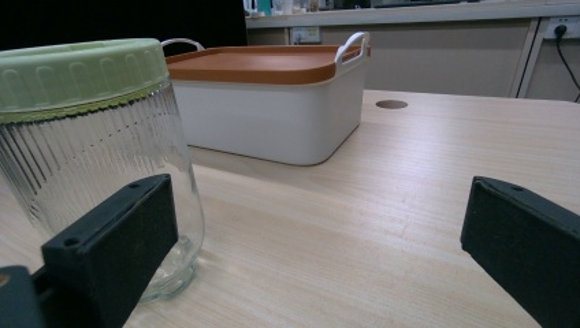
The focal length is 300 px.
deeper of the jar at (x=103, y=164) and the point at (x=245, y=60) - The point at (x=245, y=60).
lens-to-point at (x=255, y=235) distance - 219 millimeters.
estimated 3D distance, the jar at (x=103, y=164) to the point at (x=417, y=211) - 208 millimeters.
